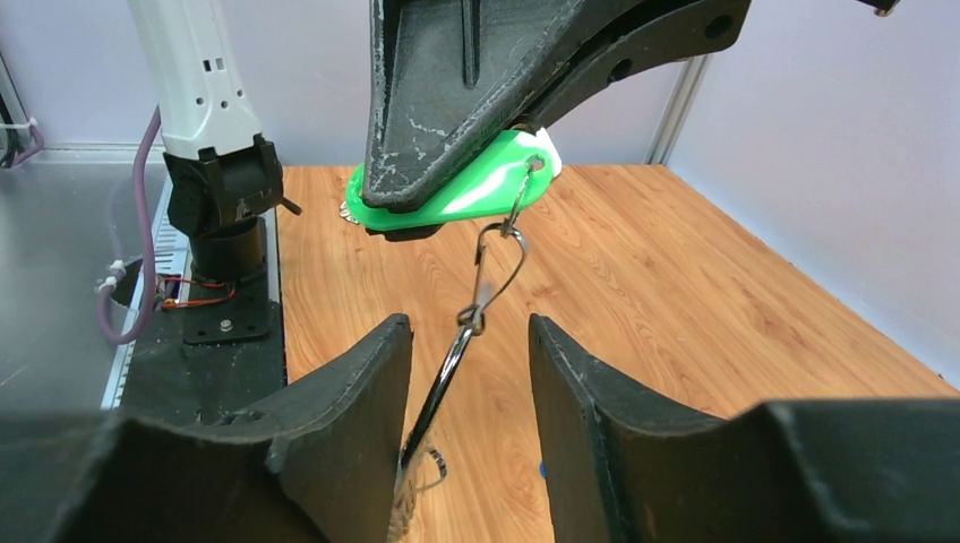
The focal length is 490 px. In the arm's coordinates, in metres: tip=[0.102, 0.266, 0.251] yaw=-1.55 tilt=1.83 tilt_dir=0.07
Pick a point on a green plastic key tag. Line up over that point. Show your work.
Green plastic key tag: pixel (481, 191)
Going straight down, the gripper lands at: (455, 327)
Offset right in the picture ≈ -0.001 m
Offset up in the picture ≈ -0.015 m (as if seen from straight overhead; perspective puts the point's pixel above the landing spot)
Picture right, in the arm's axes = (cos(yaw), sin(yaw)) = (cos(-1.55), sin(-1.55)) = (0.021, -1.000)
Picture up, in the arm's axes = (-sin(yaw), cos(yaw)) = (1.000, 0.021)
Move = offset right * picture right + offset up * picture up = -0.001 * (0.021, -1.000) + (-0.015) * (1.000, 0.021) = (-0.015, 0.001) m
Target = tip + move = (0.102, 0.266) + (-0.015, 0.001) = (0.087, 0.267) m
Length of the move = sqrt((-0.015)^2 + 0.001^2) = 0.015 m
Already lined up (within 0.02 m)? 0.015 < 0.02, so yes
